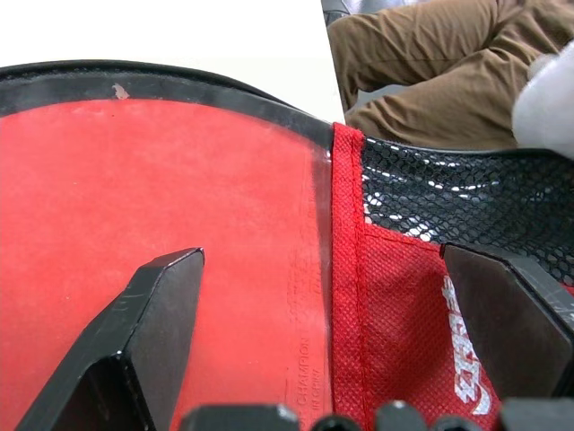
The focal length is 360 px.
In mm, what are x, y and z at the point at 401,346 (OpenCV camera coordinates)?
(34, 39, 108)

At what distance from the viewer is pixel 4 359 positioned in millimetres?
89

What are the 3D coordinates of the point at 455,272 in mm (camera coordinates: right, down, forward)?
(46, 15, 97)

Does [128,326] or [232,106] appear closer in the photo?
[128,326]

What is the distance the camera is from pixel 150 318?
6.8 centimetres

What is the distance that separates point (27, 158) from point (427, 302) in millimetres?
144

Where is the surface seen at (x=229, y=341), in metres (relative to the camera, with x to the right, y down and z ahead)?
(-0.017, 0.035, 0.100)

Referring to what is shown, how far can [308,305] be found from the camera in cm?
10.9

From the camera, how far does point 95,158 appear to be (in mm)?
124

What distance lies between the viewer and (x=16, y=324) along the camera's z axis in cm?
9.4

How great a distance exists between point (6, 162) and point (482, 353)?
0.516 ft

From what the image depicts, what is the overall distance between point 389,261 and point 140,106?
11.3cm

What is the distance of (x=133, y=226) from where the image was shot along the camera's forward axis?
11.3 centimetres

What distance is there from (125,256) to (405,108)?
2.030 feet

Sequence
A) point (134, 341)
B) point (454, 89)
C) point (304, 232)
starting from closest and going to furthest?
point (134, 341), point (304, 232), point (454, 89)

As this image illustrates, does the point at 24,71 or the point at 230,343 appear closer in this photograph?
the point at 230,343

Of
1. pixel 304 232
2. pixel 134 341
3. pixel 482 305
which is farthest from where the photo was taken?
pixel 304 232

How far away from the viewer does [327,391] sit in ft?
0.33

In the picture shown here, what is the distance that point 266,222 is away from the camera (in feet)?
0.40

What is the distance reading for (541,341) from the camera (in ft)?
0.21

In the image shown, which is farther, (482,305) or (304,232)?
(304,232)

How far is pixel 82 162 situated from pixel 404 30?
73.9cm
